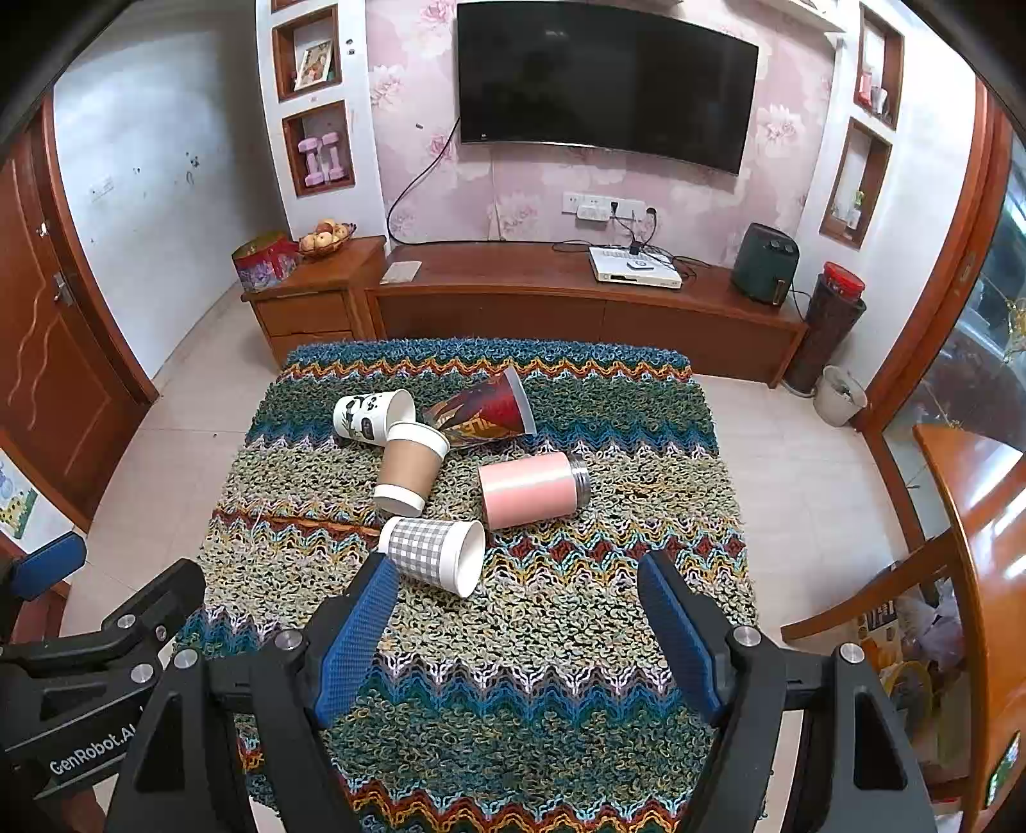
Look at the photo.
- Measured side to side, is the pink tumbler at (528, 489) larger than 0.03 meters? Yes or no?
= yes
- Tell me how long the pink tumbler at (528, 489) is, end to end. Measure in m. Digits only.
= 0.11
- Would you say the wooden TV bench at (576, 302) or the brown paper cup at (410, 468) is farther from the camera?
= wooden TV bench
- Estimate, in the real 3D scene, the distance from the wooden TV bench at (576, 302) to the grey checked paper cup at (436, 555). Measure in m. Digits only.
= 1.18
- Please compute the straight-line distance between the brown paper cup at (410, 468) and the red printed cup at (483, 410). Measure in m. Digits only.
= 0.10
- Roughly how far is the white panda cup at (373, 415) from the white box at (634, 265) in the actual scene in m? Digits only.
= 1.22
